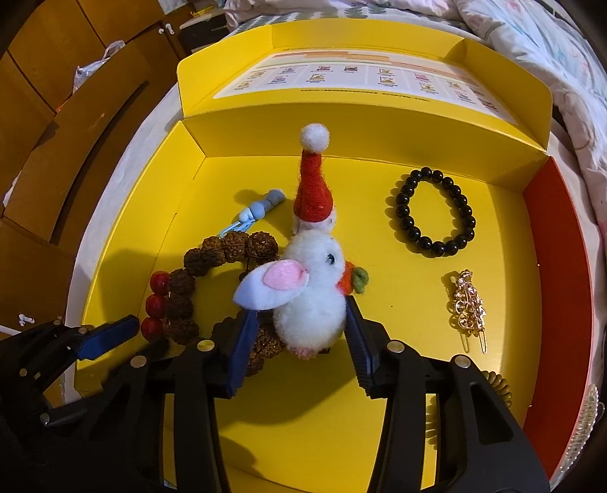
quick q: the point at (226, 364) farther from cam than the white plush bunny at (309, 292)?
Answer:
No.
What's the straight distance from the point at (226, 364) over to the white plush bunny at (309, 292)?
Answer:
Approx. 0.045 m.
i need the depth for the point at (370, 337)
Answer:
Approx. 0.080 m.
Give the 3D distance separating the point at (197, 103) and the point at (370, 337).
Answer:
Approx. 0.237 m.
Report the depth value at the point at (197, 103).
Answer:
Approx. 0.184 m.
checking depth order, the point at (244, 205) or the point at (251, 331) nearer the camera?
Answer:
The point at (251, 331).
